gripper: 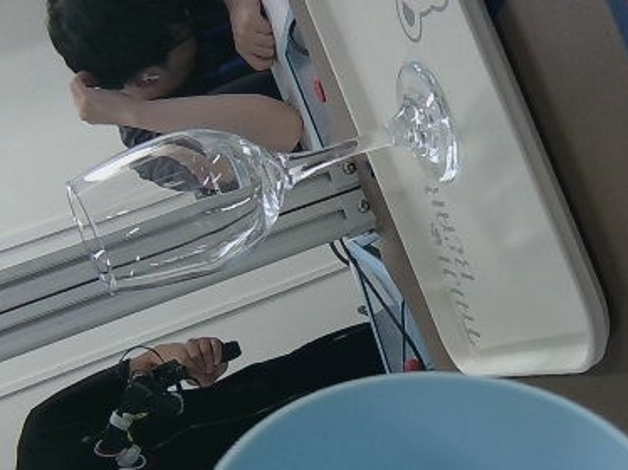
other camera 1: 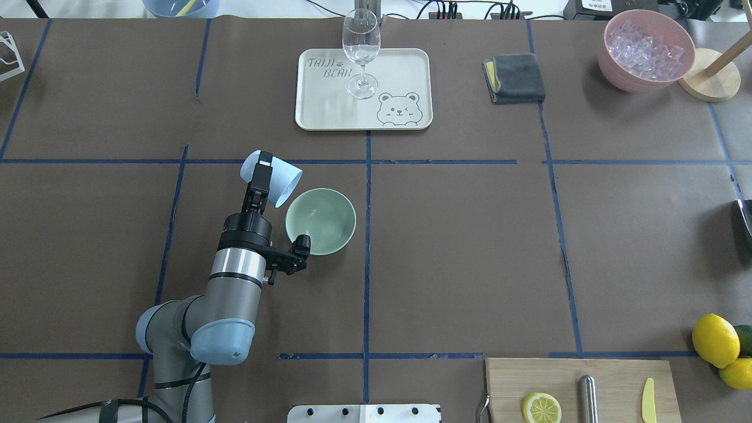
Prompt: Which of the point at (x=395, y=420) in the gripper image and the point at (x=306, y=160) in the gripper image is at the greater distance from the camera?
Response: the point at (x=306, y=160) in the gripper image

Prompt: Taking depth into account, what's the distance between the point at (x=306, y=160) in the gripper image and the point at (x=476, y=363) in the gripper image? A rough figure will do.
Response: 17 centimeters

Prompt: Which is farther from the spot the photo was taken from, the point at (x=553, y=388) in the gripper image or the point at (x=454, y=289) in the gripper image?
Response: the point at (x=454, y=289) in the gripper image

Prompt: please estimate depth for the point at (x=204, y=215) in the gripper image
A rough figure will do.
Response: 40 centimeters

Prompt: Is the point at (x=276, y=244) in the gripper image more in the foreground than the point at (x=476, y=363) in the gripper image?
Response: no

